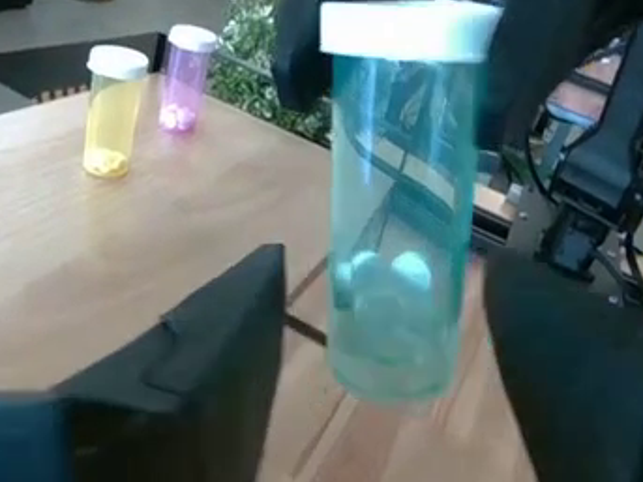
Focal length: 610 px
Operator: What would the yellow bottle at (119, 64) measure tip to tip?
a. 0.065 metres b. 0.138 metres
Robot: a
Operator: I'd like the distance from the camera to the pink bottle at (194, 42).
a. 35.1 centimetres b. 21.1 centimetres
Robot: a
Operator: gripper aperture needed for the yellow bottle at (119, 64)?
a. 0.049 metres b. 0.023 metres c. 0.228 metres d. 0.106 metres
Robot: b
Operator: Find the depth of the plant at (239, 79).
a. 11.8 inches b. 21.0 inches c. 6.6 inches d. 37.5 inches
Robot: b
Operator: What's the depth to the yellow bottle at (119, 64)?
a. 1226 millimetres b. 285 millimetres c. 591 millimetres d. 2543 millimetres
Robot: b
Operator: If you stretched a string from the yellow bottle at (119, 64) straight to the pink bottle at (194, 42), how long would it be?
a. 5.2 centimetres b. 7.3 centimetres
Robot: b
